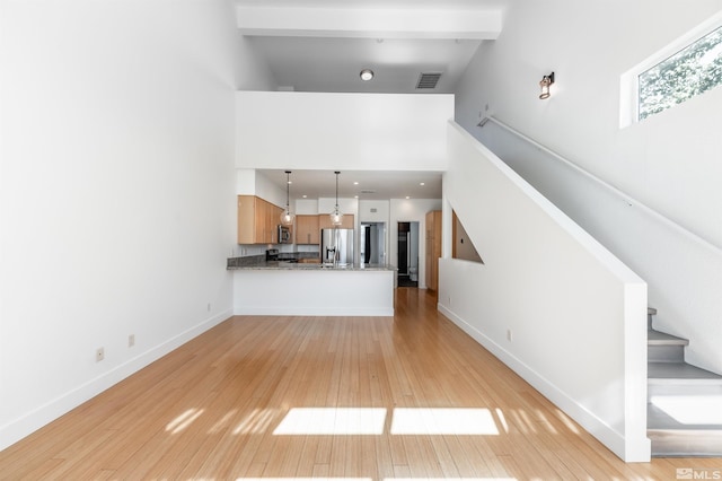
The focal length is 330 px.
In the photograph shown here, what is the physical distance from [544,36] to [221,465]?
5.82 m

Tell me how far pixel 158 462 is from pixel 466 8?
22.6 feet

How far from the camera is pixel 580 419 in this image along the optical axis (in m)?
2.26

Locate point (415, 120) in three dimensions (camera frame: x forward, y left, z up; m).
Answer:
(5.77, -0.96, 2.10)

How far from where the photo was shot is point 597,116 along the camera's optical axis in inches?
138

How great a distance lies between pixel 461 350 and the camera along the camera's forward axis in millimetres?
3855

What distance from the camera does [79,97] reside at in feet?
8.20

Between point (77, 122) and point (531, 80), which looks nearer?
point (77, 122)

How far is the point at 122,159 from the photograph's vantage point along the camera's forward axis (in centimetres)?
294

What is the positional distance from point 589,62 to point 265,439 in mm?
4756

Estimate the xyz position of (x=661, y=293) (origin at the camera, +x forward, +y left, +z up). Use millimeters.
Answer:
(2662, -2426, -423)

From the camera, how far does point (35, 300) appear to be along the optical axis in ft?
7.11

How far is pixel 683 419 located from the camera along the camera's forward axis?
2096mm

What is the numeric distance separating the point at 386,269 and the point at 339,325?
1316 millimetres

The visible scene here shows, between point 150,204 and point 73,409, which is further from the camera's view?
point 150,204

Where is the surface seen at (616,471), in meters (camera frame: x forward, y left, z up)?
(1.81, -1.40, -1.27)

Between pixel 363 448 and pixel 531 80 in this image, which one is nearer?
pixel 363 448

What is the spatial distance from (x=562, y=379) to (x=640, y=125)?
2.34 metres

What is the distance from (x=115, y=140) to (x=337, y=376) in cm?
287

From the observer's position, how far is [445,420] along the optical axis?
91.1 inches

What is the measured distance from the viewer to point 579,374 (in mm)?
2312

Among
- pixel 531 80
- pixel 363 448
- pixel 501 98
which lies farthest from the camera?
pixel 501 98

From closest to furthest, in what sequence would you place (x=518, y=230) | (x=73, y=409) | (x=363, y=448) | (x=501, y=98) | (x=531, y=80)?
(x=363, y=448), (x=73, y=409), (x=518, y=230), (x=531, y=80), (x=501, y=98)
